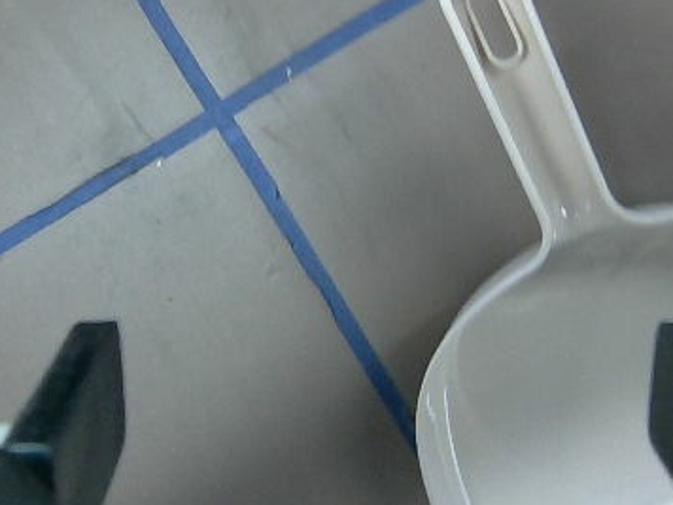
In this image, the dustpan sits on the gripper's right.
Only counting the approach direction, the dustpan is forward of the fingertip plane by 9.5 inches.
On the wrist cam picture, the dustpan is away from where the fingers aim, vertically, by 6.9 inches down.
